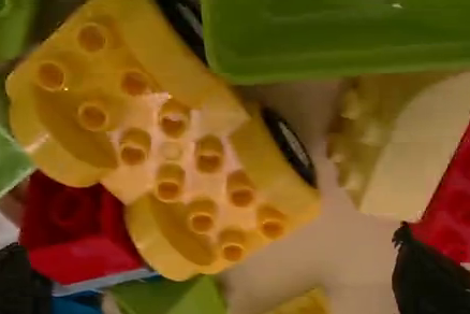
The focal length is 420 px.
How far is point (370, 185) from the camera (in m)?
0.120
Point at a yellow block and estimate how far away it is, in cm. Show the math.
Pixel: (401, 124)
Edge pixels: (341, 100), (452, 154)
Apparent size = sqrt((452 - 341)**2 + (154 - 100)**2) = 123 px
Actual size ~ 3.6 cm
Depth = focal length * actual size / apparent size = 420 * 3.6 / 123 = 12.3 cm
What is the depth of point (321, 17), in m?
0.108
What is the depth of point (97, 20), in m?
0.111
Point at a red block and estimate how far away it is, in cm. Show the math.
Pixel: (75, 239)
Edge pixels: (22, 222), (133, 244)
Apparent size = sqrt((133 - 22)**2 + (244 - 222)**2) = 113 px
Actual size ~ 3.8 cm
Depth = focal length * actual size / apparent size = 420 * 3.8 / 113 = 14.1 cm
